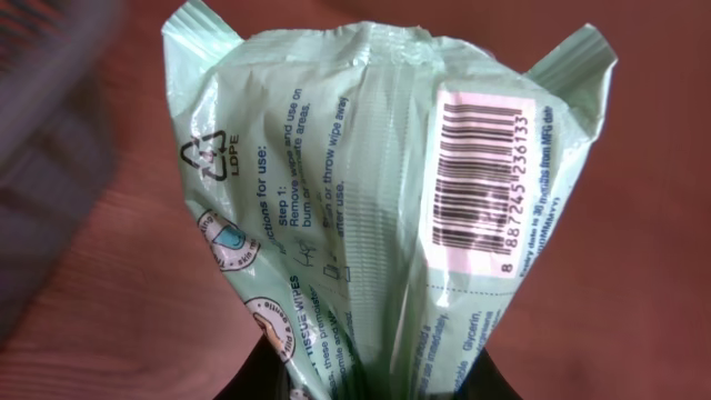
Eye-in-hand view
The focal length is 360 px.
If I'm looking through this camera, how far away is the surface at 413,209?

~6.2 centimetres.

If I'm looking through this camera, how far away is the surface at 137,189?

~40.6 centimetres.

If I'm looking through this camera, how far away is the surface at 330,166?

~6.3 centimetres.

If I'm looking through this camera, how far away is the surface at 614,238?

~71.3 centimetres.

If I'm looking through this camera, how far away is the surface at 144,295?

~38.7 centimetres.

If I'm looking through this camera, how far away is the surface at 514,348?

~55.9 centimetres.

